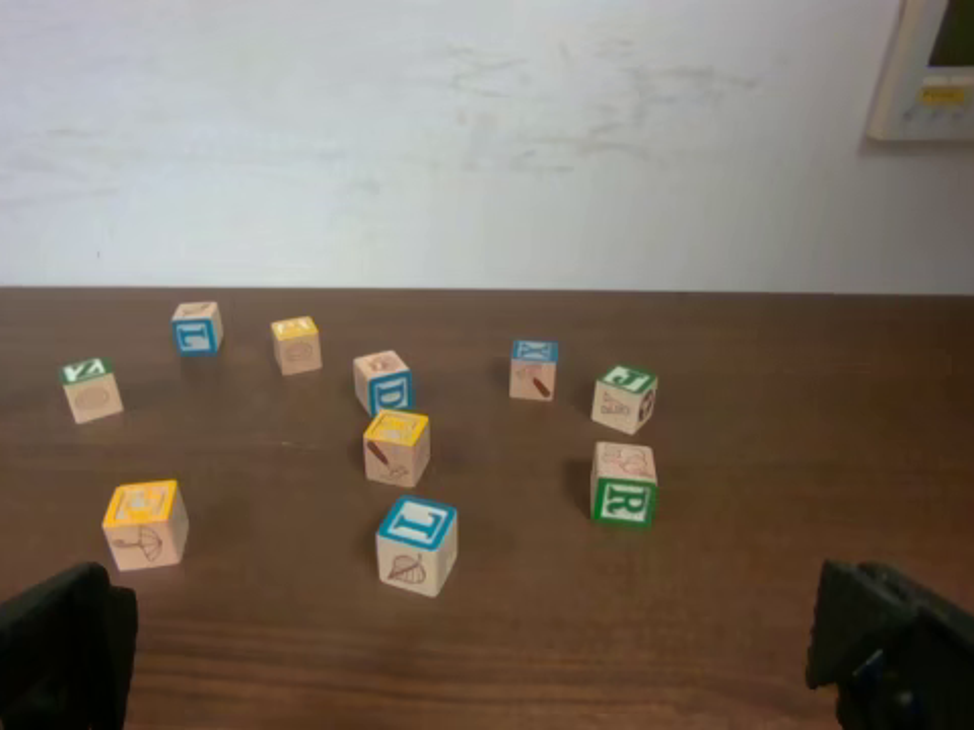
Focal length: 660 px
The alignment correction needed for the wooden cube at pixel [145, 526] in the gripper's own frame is 14cm left and 13cm down.
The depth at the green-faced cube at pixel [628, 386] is 42cm.
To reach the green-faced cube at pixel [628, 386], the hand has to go right.
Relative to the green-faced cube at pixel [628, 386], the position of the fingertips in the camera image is lower.
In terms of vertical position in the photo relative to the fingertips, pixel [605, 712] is further down.
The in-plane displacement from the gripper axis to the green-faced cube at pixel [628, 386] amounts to 12cm right and 12cm down.
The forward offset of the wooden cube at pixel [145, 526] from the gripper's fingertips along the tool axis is 18cm.
